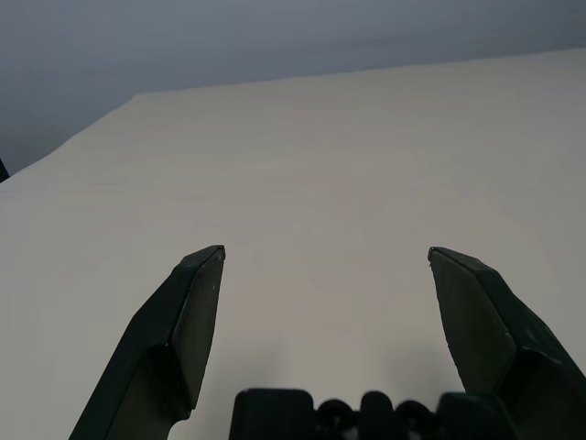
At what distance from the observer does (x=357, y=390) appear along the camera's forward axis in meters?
0.171

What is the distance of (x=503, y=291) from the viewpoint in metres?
0.087

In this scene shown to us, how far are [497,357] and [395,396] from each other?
102 millimetres

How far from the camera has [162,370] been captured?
7.7 cm

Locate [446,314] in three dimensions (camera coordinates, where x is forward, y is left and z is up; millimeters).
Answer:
(106, -46, -27)

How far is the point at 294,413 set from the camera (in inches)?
2.33

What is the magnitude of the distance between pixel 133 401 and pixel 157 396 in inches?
0.40

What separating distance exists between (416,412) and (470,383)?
37 mm

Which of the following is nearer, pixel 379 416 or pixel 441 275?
pixel 379 416

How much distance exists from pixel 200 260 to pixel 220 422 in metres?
0.101

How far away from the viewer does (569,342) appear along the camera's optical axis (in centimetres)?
18.2

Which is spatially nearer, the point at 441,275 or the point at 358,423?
the point at 358,423

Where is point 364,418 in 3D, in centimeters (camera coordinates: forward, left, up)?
(5.9, -1.2, -3.2)

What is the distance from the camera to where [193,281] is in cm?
9.5

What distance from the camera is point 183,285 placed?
0.303ft

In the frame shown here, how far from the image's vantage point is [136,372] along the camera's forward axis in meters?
0.069

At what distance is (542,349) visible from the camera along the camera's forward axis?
0.231 ft

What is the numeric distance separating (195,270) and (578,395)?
87 millimetres

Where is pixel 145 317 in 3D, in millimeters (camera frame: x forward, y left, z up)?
(81, 33, -21)

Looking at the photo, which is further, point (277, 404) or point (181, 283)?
point (181, 283)
